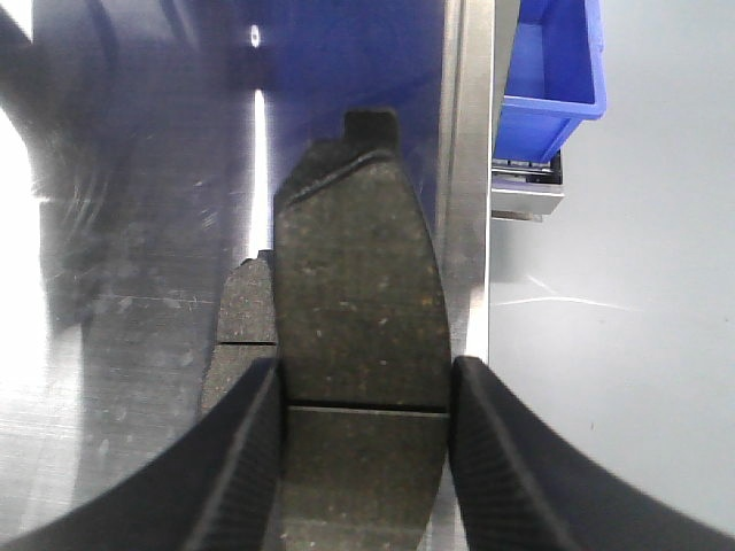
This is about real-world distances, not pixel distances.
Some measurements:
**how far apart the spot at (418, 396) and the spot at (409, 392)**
about 0.2 centimetres

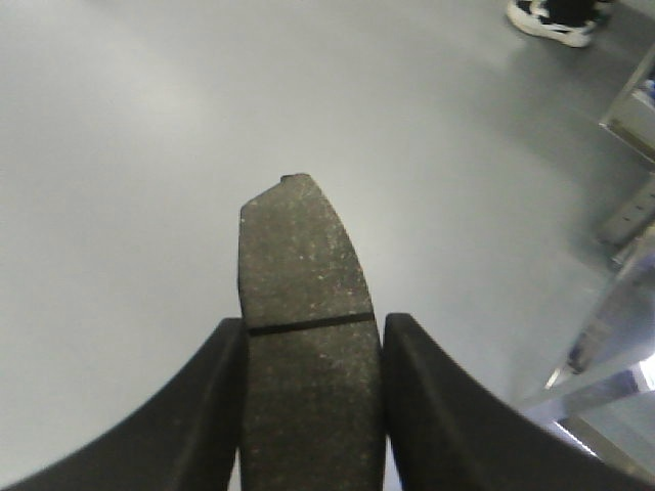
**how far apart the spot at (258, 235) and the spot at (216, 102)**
about 125.7 centimetres

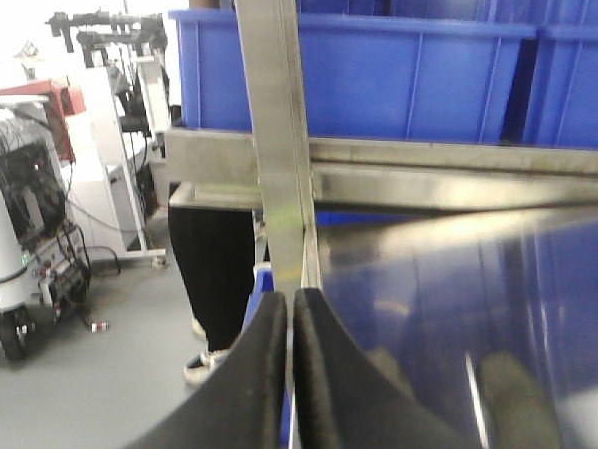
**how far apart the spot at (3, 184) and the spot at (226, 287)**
about 79.5 centimetres

